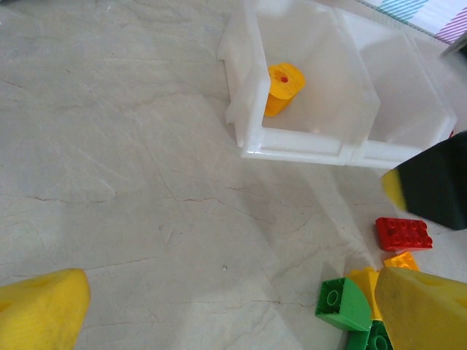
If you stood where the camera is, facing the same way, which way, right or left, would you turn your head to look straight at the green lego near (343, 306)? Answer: right
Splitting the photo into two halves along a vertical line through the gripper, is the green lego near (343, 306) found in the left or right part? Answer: right
